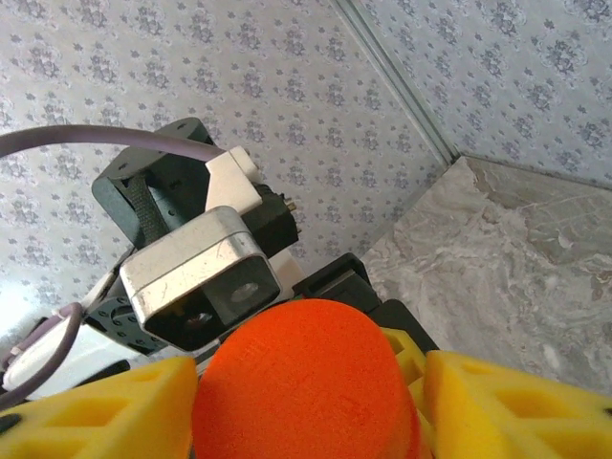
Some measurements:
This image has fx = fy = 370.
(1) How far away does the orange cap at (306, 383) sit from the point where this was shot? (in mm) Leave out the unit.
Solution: 82
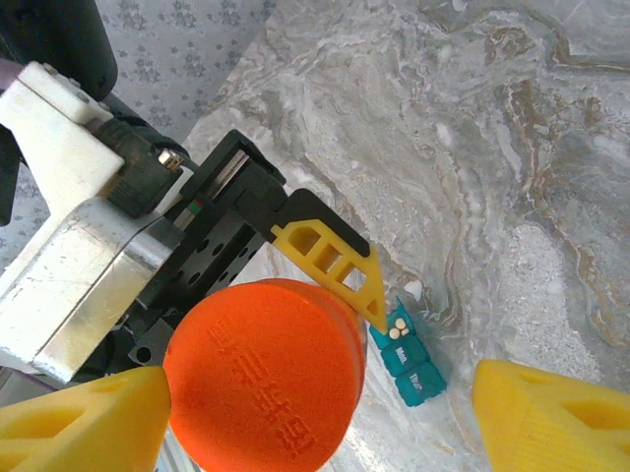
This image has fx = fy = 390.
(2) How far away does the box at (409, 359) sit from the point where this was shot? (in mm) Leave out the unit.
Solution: 364
